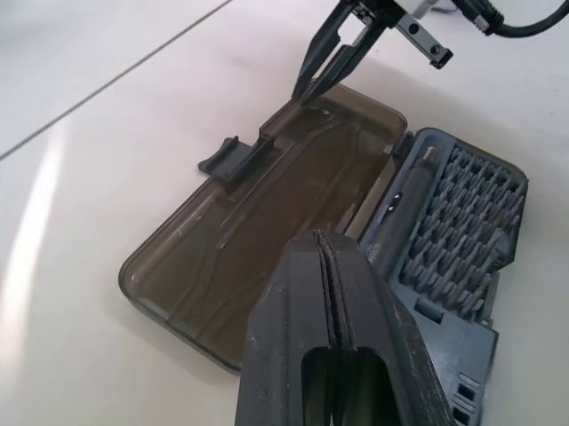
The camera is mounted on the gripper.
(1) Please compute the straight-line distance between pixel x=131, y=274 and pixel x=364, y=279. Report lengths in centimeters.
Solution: 15.3 cm
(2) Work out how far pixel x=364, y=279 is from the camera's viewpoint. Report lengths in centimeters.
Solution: 7.1 cm
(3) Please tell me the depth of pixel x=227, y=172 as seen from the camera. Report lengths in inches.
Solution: 9.0 in
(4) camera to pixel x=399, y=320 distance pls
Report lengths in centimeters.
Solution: 6.5 cm
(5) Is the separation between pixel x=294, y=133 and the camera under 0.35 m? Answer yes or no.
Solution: yes
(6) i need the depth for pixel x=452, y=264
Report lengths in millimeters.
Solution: 187 mm
